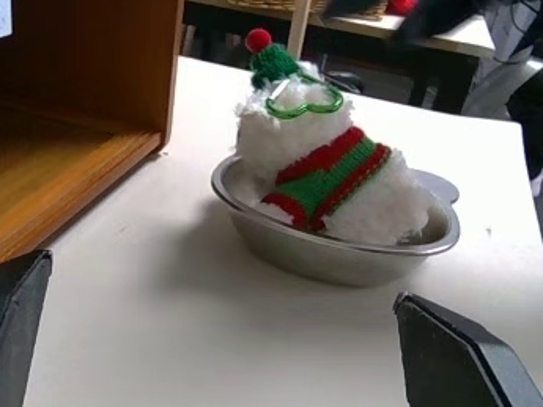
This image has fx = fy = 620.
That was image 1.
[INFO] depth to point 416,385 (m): 0.10
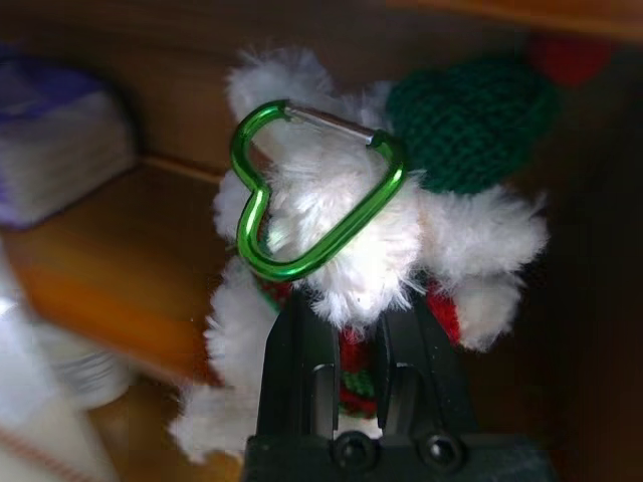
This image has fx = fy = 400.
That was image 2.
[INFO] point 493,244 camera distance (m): 0.09
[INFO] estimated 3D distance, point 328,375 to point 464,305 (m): 0.05
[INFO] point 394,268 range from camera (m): 0.08
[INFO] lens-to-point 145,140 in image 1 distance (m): 0.44
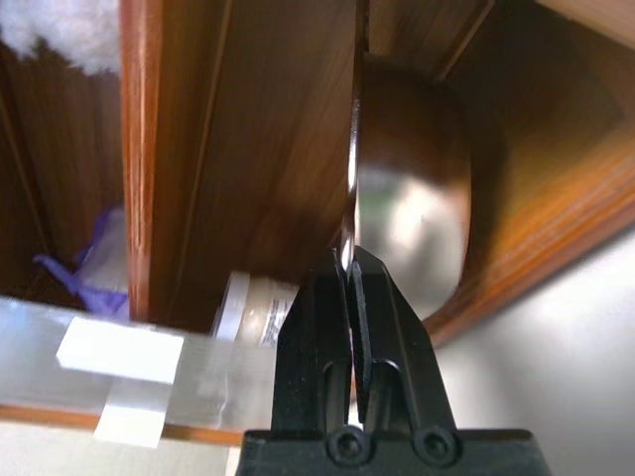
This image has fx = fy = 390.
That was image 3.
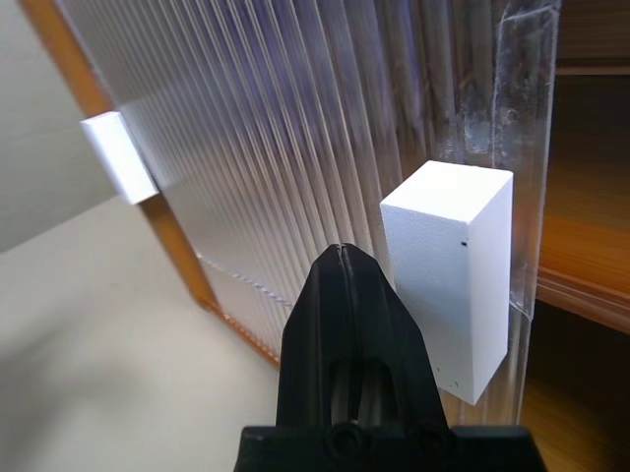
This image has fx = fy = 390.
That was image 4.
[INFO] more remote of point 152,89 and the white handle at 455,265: point 152,89
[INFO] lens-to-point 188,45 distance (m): 0.16
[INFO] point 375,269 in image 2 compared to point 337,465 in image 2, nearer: point 337,465 in image 2
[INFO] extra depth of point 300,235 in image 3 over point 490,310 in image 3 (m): 0.22
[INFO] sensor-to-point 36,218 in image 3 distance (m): 0.39
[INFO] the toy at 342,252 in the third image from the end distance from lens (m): 0.08
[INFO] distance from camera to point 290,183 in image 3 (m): 0.33
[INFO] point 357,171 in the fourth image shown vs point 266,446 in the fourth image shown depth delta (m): 0.06
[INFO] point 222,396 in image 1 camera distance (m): 0.27
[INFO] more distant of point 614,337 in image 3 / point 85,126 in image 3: point 85,126 in image 3
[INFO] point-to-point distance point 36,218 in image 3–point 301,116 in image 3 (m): 0.30
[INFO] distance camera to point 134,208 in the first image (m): 0.40
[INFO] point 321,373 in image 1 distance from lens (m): 0.29
